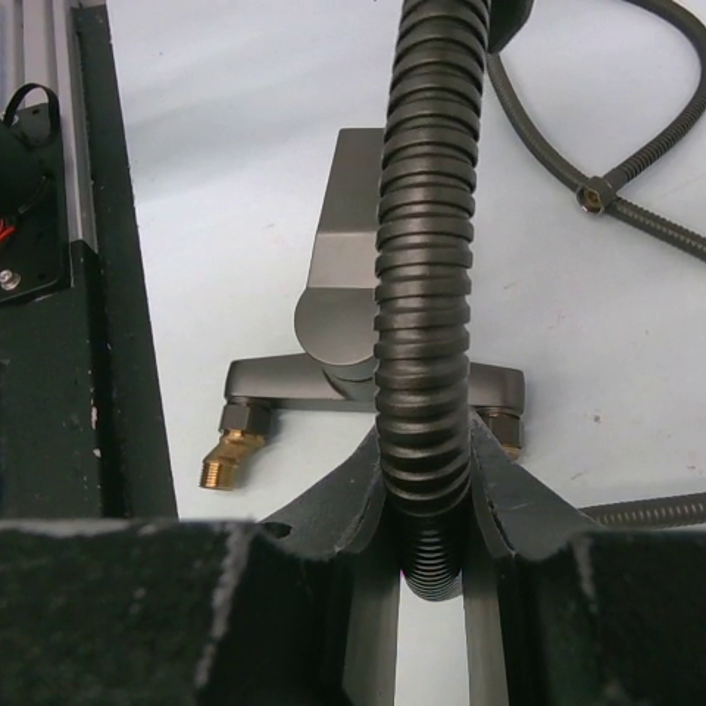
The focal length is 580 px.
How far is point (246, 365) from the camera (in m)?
0.336
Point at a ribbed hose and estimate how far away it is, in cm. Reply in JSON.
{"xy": [431, 136], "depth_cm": 8.6}
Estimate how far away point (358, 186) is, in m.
0.286
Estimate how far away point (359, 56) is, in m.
0.498
